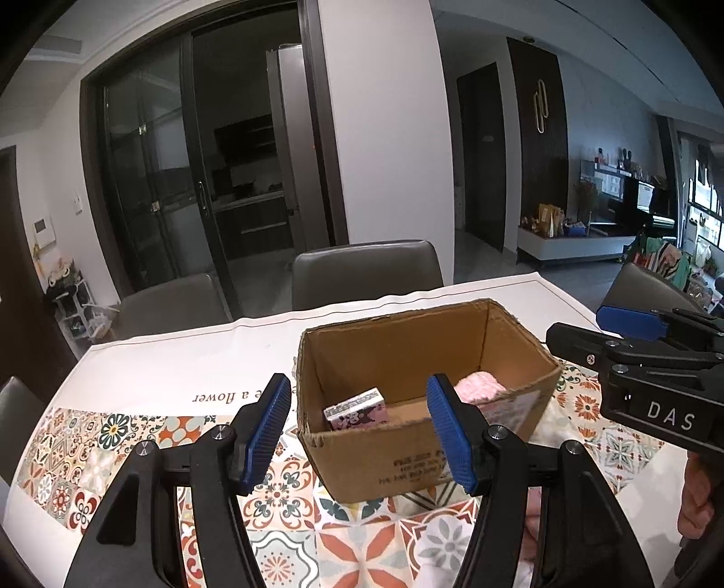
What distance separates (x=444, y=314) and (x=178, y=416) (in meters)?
0.449

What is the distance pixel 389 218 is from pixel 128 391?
1295mm

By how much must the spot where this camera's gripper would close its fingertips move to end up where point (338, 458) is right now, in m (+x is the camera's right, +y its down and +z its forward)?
(-0.016, 0.083, 0.063)

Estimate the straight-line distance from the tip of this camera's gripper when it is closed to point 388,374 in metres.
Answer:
0.220

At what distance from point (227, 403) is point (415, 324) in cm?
32.5

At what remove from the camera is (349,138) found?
1131mm

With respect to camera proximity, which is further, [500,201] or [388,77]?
[500,201]

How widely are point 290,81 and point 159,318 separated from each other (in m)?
1.320

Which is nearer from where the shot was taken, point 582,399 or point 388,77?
point 582,399

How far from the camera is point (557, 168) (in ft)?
6.327

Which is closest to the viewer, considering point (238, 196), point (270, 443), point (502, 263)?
point (270, 443)

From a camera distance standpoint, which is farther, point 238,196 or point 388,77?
point 238,196

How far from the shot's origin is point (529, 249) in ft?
6.931

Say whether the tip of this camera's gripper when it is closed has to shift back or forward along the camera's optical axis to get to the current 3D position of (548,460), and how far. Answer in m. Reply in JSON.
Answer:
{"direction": "back", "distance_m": 0.069}

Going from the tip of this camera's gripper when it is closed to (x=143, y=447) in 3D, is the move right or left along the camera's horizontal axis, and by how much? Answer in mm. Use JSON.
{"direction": "left", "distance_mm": 66}

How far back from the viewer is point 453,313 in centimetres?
31.1

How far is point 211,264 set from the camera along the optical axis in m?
1.471

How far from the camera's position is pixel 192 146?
1.085 meters

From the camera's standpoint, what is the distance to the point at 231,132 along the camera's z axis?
8.505 ft

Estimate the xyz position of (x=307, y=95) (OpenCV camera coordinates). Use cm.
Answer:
(-25.7, -107.6, 109.0)

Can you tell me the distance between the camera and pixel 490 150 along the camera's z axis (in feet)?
7.786

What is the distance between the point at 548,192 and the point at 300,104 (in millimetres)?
2315

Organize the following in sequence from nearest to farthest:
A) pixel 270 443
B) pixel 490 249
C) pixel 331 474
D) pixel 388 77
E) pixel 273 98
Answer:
pixel 270 443, pixel 331 474, pixel 388 77, pixel 273 98, pixel 490 249

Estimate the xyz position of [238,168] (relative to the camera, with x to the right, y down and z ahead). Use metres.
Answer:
(-1.488, -1.731, 2.909)

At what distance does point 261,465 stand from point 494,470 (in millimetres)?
70

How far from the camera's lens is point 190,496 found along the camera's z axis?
0.825 ft

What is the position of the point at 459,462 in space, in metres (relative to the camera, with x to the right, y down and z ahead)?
(0.031, 0.048, 0.073)
